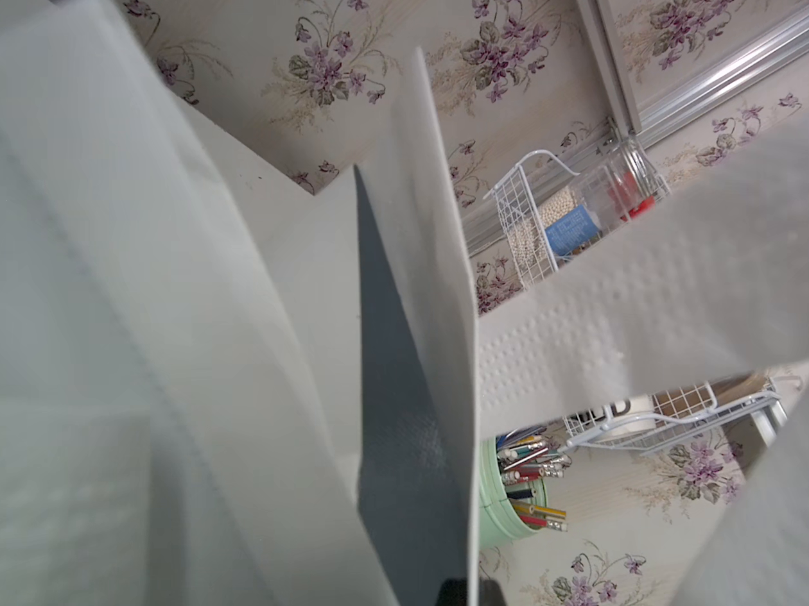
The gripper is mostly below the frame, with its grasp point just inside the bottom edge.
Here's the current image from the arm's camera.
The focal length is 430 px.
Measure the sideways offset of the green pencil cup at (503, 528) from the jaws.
I'd say 3.3 centimetres right.
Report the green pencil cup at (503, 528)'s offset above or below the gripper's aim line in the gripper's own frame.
Go 20.3 centimetres down.
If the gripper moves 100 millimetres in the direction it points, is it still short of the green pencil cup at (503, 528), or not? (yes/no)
Yes.
